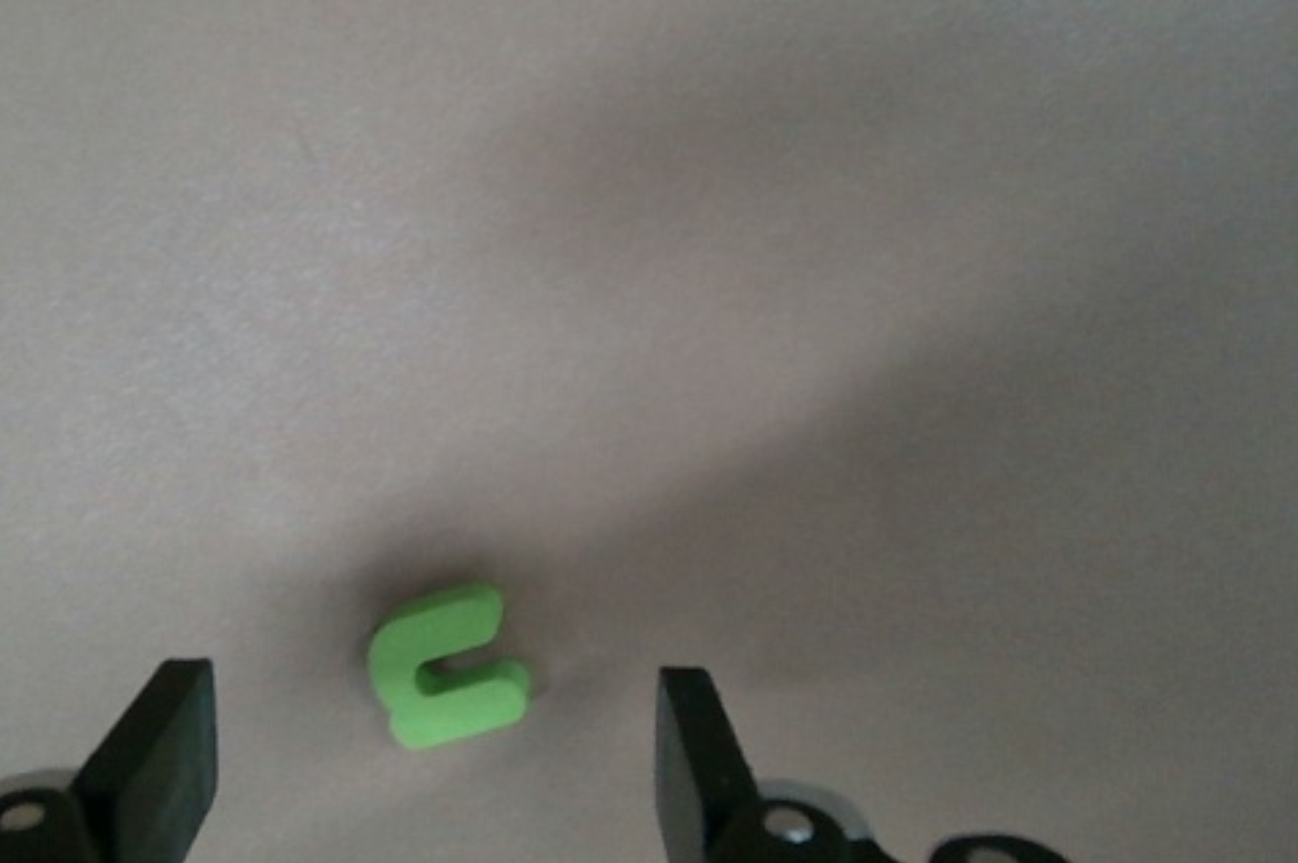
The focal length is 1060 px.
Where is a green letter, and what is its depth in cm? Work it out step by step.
Pixel: (446, 667)
Opposite edges: (421, 598), (470, 734)
Apparent span = √((470 − 421)² + (734 − 598)²) = 145 px
Physical span ≈ 2.5 cm
Depth = focal length × physical span ÷ apparent span = 1060 × 2.5 ÷ 145 = 18.3 cm
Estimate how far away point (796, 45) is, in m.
0.166
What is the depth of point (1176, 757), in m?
0.172
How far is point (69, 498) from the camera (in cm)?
18.9
